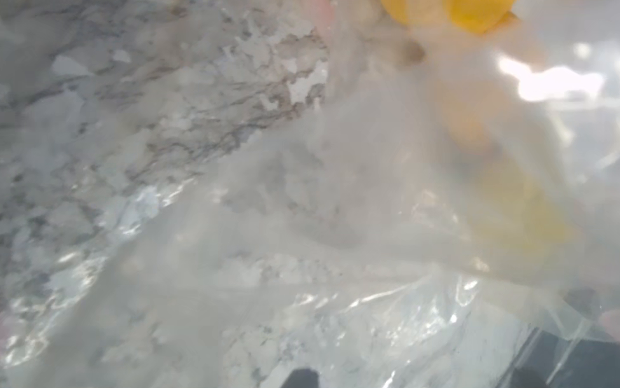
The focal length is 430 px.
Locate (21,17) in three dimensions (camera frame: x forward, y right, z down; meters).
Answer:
(0.133, -0.075, -0.046)

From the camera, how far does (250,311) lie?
0.189 m

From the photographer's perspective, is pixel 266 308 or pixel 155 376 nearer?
pixel 155 376

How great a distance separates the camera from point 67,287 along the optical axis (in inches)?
5.93

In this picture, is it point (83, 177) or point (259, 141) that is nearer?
point (83, 177)

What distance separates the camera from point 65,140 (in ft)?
0.471

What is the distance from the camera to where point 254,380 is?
0.196 meters

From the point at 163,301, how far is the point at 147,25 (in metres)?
0.087

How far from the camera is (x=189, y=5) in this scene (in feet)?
0.512

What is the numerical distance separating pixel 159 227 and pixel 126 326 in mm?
31

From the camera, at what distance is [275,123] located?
183mm

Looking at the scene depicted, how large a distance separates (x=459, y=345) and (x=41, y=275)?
246mm

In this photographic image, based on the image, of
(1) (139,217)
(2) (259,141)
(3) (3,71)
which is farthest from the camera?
(2) (259,141)

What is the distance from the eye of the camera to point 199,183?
16.9cm

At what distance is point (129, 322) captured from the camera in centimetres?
16.3

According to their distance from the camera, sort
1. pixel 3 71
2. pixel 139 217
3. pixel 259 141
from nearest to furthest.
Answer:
pixel 3 71 < pixel 139 217 < pixel 259 141

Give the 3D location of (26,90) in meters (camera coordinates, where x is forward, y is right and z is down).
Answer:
(0.136, -0.075, -0.028)

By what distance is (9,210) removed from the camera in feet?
0.457

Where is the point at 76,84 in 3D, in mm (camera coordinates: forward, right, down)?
(142, -66, -31)

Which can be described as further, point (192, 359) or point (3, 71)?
point (192, 359)

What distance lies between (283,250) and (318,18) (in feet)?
0.314
